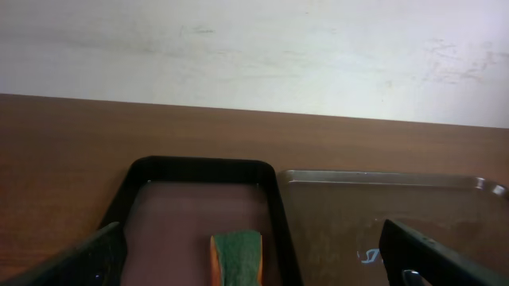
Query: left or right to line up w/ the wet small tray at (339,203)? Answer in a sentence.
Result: To bring the tool in line with the wet small tray at (339,203), nudge it right.
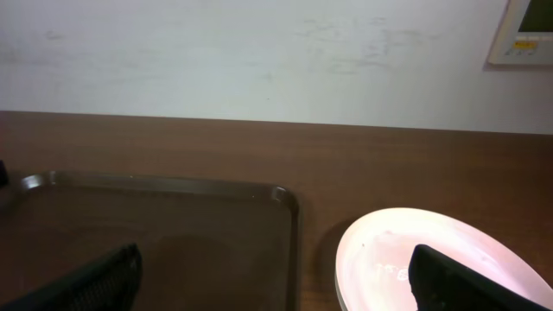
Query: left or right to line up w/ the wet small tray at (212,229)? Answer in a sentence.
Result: To bring the tool in line with the wet small tray at (212,229), nudge it left.
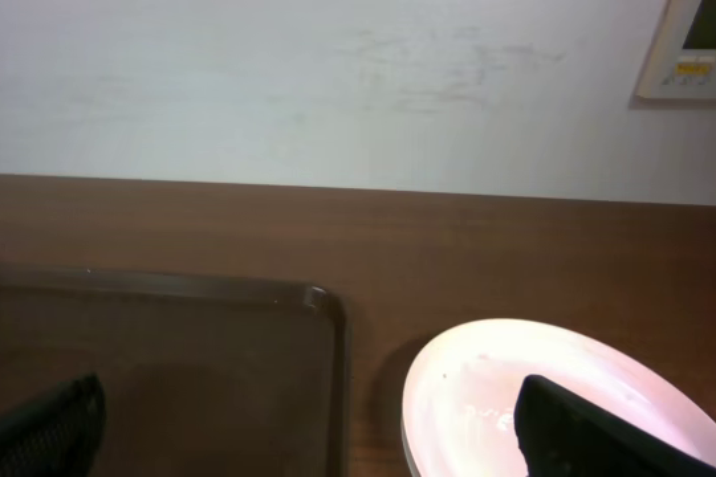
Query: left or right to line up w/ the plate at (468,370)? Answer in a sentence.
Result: To bring the tool in line with the plate at (468,370), nudge it right.
